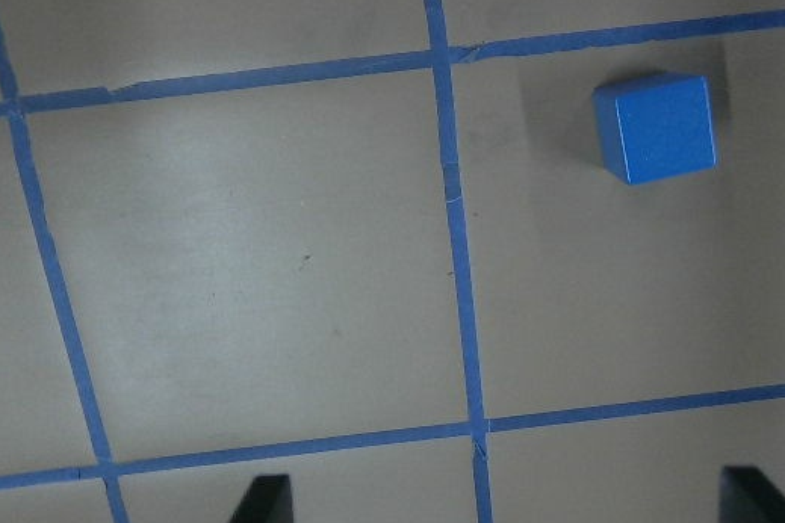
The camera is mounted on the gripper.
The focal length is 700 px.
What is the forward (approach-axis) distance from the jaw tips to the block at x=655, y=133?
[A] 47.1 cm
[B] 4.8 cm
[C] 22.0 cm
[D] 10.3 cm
[C]
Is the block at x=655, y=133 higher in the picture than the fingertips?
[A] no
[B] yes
[B]
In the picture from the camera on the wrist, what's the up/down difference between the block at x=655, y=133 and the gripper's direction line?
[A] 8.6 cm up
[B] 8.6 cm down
[A]
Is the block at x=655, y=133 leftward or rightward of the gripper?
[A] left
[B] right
[B]
